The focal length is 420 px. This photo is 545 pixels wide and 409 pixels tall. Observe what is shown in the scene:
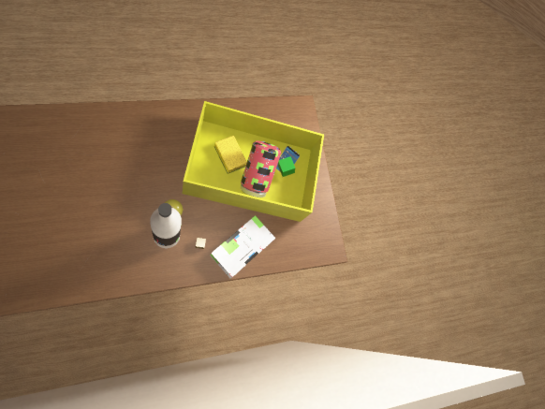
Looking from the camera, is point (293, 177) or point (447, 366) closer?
point (447, 366)

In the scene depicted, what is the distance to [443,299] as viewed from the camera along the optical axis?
2373 millimetres

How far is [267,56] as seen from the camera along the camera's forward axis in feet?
8.34

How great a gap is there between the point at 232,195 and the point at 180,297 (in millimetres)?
1037

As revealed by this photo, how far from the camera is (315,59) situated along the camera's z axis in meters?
2.62

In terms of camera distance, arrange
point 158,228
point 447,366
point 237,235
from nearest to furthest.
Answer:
point 447,366 → point 158,228 → point 237,235

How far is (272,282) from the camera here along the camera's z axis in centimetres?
217.9

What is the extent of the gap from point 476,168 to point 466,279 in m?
0.73

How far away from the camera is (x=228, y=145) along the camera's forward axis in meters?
1.31

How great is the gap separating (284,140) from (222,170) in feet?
0.76

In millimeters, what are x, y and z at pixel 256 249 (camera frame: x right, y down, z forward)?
(-49, 133, 1238)

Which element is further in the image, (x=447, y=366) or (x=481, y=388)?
(x=447, y=366)

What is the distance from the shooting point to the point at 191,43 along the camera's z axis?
2448 millimetres

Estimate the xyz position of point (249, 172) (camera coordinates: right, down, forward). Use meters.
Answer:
(-0.068, -0.094, 1.234)

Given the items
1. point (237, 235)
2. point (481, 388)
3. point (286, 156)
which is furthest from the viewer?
point (286, 156)

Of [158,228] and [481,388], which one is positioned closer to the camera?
[481,388]

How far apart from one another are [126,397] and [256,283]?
0.99 meters

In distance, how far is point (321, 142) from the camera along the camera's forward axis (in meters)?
1.29

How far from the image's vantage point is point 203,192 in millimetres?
1225

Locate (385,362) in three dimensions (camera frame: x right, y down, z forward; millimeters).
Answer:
(281, 395, 1041)

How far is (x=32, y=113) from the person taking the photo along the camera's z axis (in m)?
1.24

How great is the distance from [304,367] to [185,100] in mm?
901

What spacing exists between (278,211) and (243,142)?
0.872 ft
